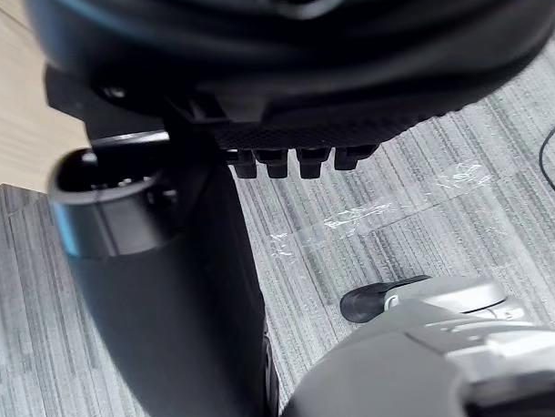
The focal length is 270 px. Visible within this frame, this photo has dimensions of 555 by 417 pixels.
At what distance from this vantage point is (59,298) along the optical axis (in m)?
0.796

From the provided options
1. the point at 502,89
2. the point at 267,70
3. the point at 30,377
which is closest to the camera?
the point at 267,70

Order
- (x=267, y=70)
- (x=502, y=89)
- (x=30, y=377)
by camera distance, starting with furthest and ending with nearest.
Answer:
(x=30, y=377), (x=502, y=89), (x=267, y=70)

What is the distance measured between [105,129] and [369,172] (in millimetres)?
623

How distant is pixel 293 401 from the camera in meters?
0.099

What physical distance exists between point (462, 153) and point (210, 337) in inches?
26.57

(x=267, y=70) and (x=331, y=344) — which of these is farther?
(x=331, y=344)

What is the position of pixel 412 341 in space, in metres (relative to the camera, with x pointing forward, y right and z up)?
(0.088, 0.044, -0.043)

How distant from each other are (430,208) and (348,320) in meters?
0.292

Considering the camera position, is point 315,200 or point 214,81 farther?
point 315,200

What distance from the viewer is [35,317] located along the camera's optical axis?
810 mm

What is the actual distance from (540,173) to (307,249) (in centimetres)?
49.1

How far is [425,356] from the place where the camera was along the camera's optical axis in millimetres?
82

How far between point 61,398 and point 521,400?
41.84 inches

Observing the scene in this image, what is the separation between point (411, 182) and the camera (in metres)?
0.595

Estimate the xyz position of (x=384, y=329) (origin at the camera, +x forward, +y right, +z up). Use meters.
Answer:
(0.106, 0.042, -0.047)

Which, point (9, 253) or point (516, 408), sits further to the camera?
point (9, 253)

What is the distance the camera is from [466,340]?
0.266ft

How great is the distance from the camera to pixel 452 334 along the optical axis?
0.085m

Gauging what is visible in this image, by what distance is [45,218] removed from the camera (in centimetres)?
86.0

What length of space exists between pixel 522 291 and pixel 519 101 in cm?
38.7

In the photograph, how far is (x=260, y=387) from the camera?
0.076 metres

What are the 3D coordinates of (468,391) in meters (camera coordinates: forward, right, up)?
(0.071, 0.051, -0.048)
